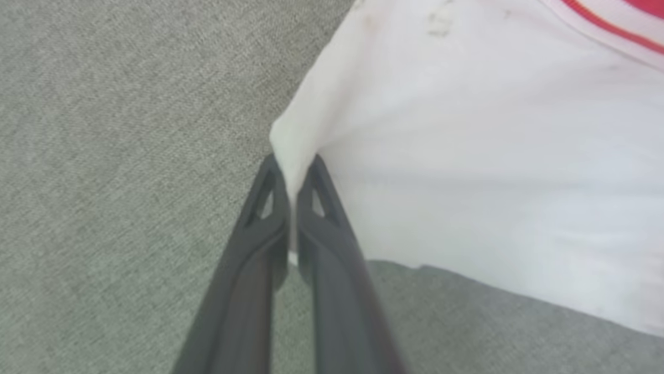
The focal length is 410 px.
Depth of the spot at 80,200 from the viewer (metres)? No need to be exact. 0.14 metres.
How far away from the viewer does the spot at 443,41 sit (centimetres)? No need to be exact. 13 centimetres.
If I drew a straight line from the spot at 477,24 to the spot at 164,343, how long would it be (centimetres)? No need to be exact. 15 centimetres.
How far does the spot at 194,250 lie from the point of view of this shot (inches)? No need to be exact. 5 inches.
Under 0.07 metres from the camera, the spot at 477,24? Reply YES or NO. NO.
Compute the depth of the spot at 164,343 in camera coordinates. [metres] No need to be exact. 0.14 metres.
